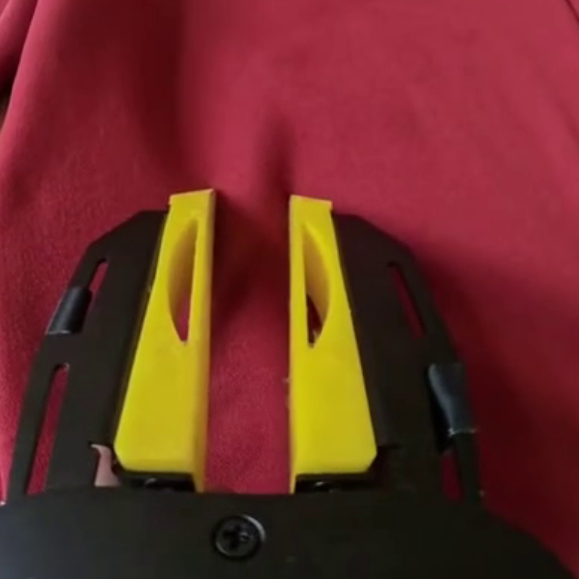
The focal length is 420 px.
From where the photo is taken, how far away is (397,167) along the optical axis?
0.24m

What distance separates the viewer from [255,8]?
27.9 centimetres

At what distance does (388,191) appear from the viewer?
23.9 centimetres

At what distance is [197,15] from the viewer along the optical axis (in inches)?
10.75

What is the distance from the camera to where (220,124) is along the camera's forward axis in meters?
0.24

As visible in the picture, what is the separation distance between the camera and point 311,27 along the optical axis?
0.903ft
